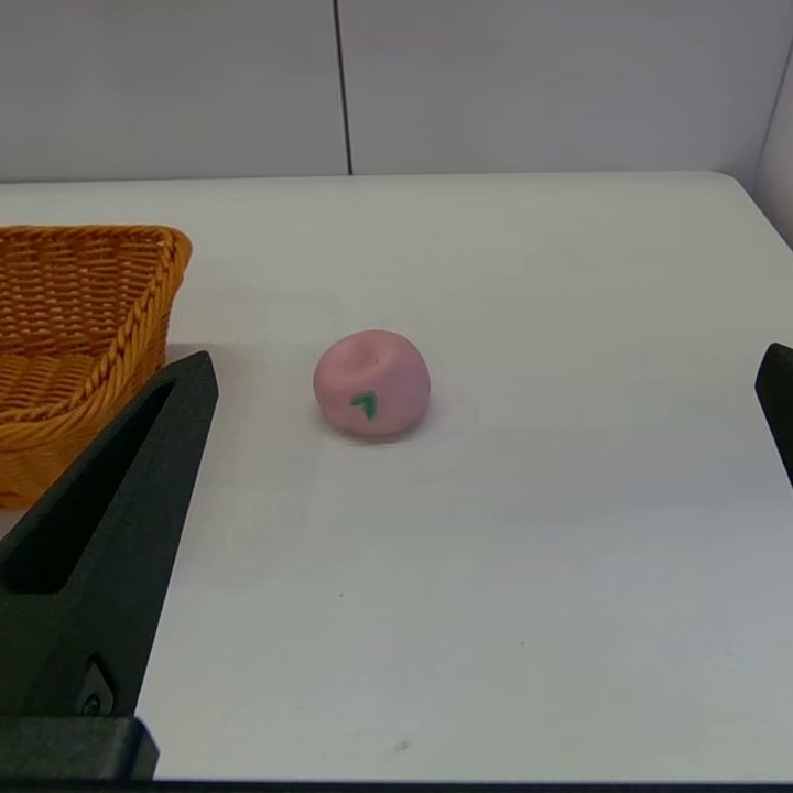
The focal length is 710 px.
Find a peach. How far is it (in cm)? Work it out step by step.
Pixel: (372, 382)
Endpoints: (313, 386), (430, 386)
Apparent span = 430 - 313 = 117 px
Real span ≈ 5.9 cm
Depth = focal length * real span / apparent span = 710 * 5.9 / 117 = 35.8 cm
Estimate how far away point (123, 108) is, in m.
0.62
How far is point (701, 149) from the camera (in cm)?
63.1
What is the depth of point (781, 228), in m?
0.60
